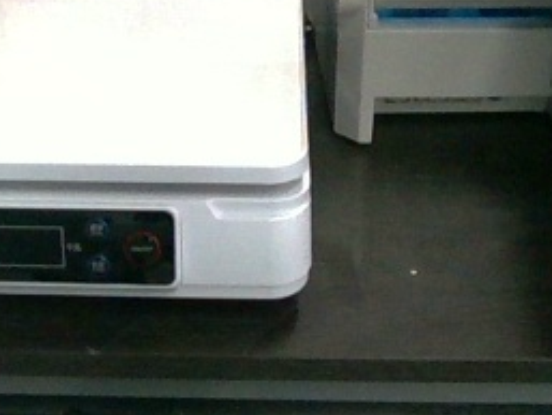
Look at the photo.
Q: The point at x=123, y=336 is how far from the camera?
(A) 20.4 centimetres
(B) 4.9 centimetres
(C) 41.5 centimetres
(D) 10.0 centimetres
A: C
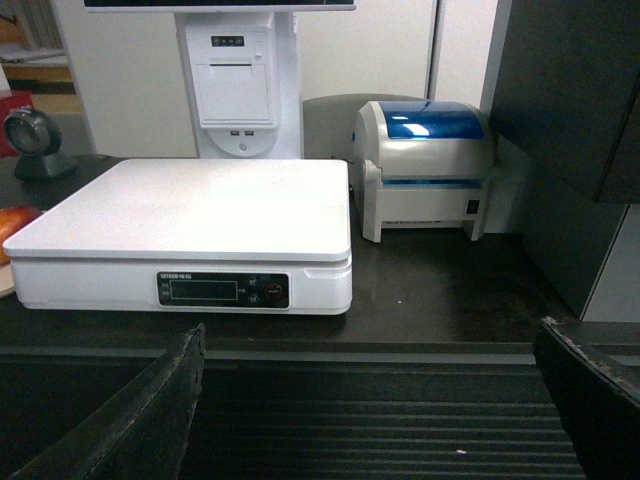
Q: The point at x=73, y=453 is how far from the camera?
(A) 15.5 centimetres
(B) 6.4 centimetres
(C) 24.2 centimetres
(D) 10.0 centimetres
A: B
